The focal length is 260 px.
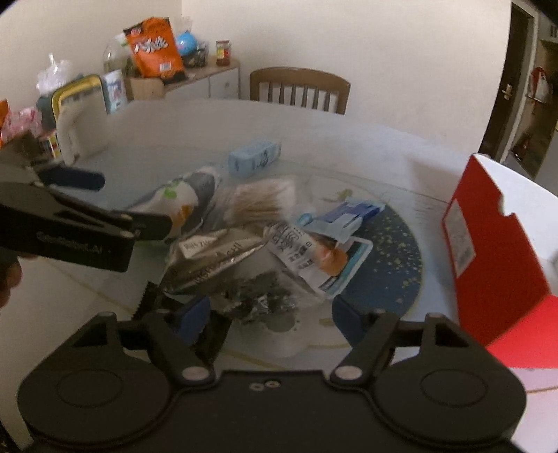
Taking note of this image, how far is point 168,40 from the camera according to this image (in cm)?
57.8

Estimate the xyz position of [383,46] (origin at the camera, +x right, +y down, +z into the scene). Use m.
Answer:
(0.483, -0.844, 0.831)

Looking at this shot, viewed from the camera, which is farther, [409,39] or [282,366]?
[409,39]

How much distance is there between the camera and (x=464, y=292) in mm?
202

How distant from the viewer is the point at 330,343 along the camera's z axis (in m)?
0.186

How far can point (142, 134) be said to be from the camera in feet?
1.533

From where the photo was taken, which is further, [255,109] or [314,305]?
[255,109]

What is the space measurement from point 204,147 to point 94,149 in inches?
9.48

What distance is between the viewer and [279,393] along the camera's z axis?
0.048 m

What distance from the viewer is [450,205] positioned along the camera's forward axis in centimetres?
27.8

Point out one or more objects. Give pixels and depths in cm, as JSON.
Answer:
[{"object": "side cabinet", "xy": [195, 80], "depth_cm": 80.9}, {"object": "white jug", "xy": [78, 118], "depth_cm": 33.8}, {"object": "silver packet", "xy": [213, 258], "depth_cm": 17.7}, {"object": "open red box", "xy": [495, 237], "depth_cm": 16.6}, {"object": "round dark blue mat", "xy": [394, 244], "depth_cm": 26.6}, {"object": "orange bag", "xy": [153, 47], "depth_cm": 59.4}]

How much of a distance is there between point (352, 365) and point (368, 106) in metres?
1.272

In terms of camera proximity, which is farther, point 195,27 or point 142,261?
point 195,27

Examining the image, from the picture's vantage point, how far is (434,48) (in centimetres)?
74.2

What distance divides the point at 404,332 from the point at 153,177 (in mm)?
366

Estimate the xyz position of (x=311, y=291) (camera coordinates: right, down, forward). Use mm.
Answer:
(32, 45, 216)

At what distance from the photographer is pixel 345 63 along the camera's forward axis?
0.949 metres

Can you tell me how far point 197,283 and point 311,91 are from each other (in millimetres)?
1162
